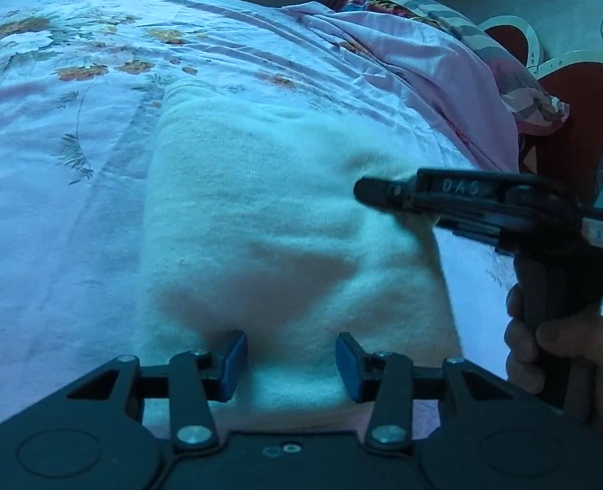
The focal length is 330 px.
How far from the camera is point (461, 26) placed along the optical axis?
728mm

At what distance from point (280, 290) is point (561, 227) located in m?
0.133

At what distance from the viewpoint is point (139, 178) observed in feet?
0.695

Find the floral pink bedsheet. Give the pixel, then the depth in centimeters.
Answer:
(35, 182), 16.9 centimeters

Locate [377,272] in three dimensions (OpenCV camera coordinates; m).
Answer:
(0.042, 0.015, 0.179)

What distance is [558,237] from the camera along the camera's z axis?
115 mm

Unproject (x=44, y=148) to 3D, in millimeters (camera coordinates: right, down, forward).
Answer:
(-196, -78, 188)

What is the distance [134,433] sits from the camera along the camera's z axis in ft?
0.175

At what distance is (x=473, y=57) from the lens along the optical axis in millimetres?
636

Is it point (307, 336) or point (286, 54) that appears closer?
point (307, 336)

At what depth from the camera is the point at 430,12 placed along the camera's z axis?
2.518 ft

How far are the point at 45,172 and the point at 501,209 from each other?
0.897 ft

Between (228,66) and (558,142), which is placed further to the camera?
(558,142)

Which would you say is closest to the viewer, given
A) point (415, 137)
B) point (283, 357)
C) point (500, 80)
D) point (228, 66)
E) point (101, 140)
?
point (283, 357)

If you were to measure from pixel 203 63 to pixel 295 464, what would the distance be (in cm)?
45.7

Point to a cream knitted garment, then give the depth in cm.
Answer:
(279,226), 17.6 cm

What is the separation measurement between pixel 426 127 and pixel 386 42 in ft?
0.921

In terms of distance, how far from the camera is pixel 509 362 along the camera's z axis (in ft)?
0.479

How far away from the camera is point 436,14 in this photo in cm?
75.6
